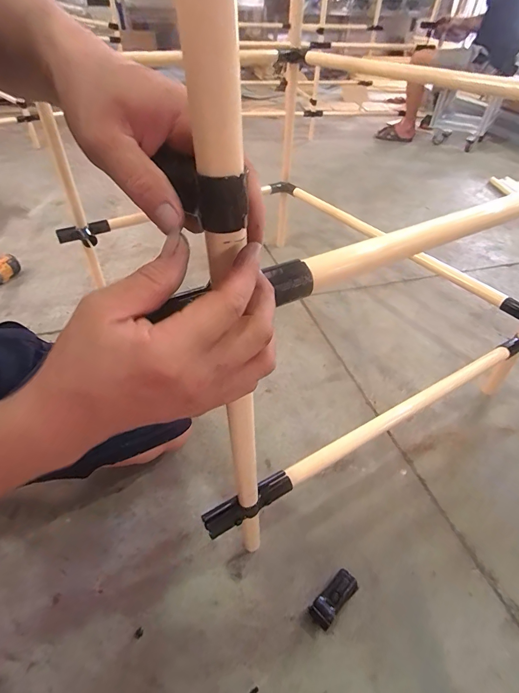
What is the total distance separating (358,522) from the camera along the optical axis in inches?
25.33

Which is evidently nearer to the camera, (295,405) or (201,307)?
(201,307)

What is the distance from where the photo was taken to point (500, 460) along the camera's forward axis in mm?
756

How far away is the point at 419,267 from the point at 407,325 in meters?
0.28

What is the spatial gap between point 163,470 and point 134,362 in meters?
0.58

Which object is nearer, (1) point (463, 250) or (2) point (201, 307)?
(2) point (201, 307)

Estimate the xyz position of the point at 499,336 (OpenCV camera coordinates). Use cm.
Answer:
(68.7, -2.7, 101.8)

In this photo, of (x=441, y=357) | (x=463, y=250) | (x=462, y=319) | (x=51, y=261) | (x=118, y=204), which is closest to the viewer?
(x=441, y=357)

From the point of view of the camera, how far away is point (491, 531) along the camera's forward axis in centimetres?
64.6

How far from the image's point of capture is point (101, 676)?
19.08 inches

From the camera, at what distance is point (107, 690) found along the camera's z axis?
47.6cm

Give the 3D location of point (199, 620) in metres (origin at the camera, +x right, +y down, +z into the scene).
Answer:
(-0.090, 0.410, 0.533)

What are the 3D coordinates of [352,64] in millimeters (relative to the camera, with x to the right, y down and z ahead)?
(219, -664, 839)

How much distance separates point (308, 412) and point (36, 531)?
1.799 ft

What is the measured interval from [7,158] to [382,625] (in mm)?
2650

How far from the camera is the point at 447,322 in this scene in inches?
41.88

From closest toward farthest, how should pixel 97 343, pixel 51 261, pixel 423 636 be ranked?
pixel 97 343 → pixel 423 636 → pixel 51 261

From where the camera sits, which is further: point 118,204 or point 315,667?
point 118,204

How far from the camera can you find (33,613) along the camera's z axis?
52.4 cm

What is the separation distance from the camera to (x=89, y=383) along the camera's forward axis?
18.2 cm

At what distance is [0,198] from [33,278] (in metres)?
0.82

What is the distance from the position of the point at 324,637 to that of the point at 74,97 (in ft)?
2.27

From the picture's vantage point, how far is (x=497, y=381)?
2.858 ft
